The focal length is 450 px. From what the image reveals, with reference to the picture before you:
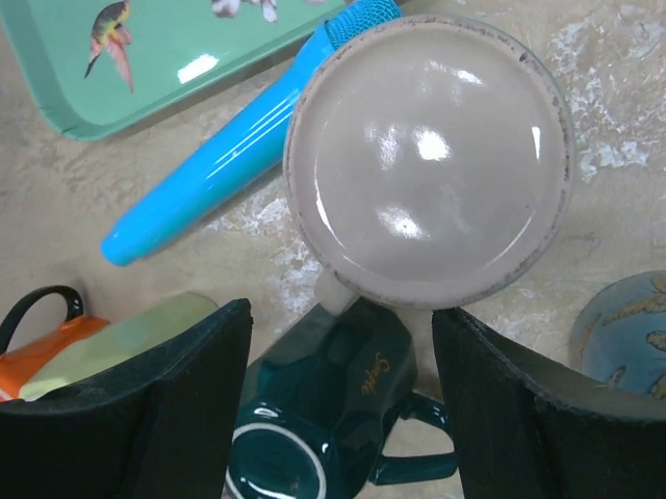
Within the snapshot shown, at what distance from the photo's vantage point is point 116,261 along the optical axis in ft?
0.983

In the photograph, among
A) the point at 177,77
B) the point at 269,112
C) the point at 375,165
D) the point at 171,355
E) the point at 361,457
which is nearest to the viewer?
the point at 171,355

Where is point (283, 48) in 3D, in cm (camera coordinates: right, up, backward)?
(-2.6, 10.8, -24.3)

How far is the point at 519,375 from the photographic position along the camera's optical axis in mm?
83

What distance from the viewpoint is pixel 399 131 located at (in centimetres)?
11.4

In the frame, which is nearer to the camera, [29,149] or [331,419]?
[331,419]

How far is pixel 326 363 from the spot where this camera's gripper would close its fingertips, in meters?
0.060

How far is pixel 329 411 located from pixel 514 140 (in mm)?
128

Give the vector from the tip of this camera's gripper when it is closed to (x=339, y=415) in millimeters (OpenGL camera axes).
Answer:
(1, -40, -36)

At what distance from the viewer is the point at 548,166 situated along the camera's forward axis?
103 mm

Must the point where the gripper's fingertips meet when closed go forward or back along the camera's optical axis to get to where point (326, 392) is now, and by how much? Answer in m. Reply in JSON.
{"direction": "forward", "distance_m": 0.041}

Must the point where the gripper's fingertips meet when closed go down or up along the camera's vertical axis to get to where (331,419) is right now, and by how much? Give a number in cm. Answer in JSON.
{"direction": "down", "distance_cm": 4.0}

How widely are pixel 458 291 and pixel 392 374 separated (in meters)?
0.122

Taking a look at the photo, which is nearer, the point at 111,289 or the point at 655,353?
the point at 655,353

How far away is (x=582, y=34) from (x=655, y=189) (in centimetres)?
8.2

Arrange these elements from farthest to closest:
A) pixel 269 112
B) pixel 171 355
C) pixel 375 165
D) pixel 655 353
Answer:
pixel 269 112, pixel 655 353, pixel 375 165, pixel 171 355

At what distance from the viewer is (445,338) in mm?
130

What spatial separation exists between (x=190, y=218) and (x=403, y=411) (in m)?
0.167

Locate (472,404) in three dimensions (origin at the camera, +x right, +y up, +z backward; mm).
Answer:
(33, -36, -104)

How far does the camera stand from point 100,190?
0.325 m

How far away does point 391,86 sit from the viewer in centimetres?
11.3

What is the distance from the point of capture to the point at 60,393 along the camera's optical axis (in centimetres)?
7.7

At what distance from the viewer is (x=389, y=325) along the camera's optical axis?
252 millimetres

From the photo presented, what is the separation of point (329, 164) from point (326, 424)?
0.353ft

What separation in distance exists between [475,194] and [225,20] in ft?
0.714

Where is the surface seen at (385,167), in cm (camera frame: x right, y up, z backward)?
(1.4, 2.1, -11.7)

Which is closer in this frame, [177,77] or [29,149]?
[177,77]
